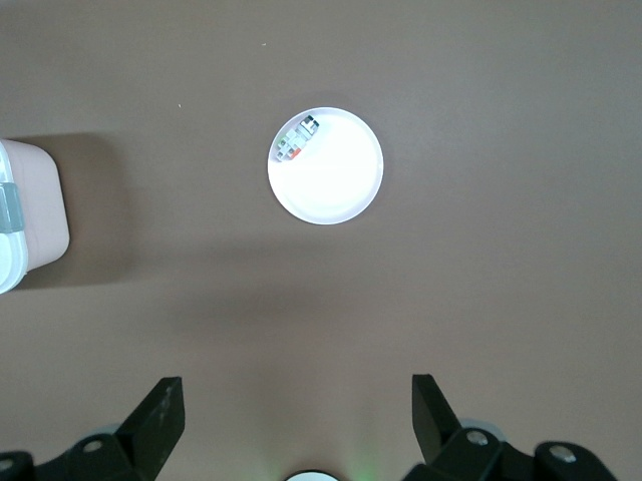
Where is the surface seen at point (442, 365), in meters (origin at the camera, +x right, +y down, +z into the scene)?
(0.212, 0.218, 0.684)

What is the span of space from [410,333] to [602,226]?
0.364m

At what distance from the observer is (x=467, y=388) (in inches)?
27.16

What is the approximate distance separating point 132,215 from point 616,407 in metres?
0.914

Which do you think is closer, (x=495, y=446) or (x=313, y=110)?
(x=495, y=446)

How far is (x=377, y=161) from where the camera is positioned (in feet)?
2.043

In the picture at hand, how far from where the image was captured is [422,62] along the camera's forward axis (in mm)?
607

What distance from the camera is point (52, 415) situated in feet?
2.362

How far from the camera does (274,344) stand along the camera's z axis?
0.686 meters

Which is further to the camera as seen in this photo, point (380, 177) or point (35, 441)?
point (35, 441)

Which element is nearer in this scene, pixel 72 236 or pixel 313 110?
pixel 313 110

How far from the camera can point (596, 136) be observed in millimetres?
617

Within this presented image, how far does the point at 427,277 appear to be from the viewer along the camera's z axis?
660 mm

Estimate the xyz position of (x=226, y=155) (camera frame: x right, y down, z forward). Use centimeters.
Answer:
(-16.0, -14.2, 63.8)

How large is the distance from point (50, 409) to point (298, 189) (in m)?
0.620

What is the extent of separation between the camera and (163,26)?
609mm

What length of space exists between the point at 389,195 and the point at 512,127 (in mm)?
222

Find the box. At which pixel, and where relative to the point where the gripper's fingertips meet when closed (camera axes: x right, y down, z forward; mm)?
[25, 215], offset (-408, -97, 377)
